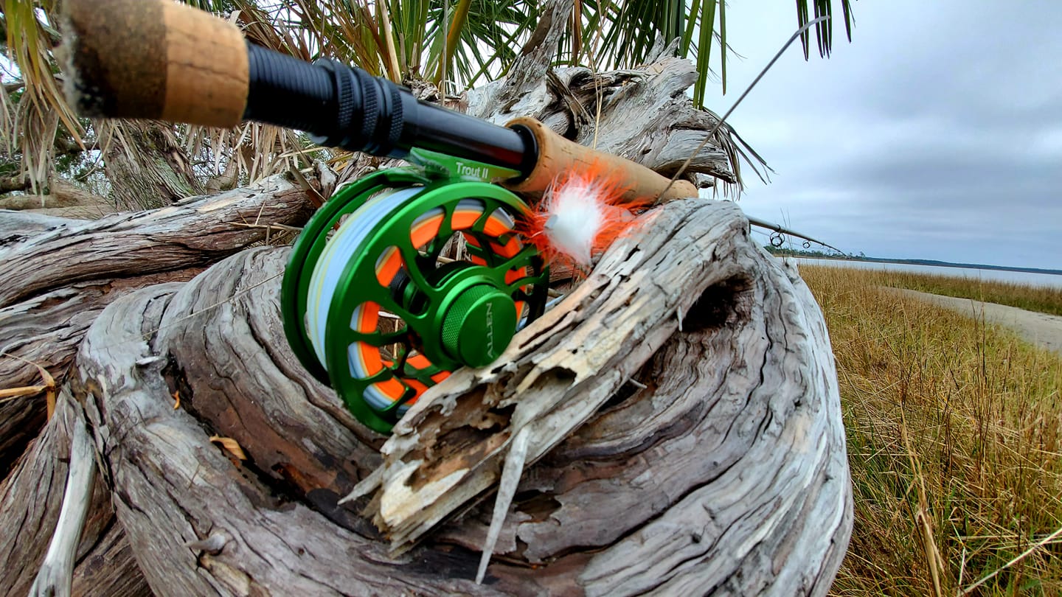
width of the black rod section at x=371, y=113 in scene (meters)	0.022
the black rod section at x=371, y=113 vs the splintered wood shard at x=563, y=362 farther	splintered wood shard
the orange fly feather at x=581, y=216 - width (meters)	0.037
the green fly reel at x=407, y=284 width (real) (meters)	0.097
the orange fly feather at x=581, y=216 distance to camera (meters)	0.263
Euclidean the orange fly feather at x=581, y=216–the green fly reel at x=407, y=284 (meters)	0.084
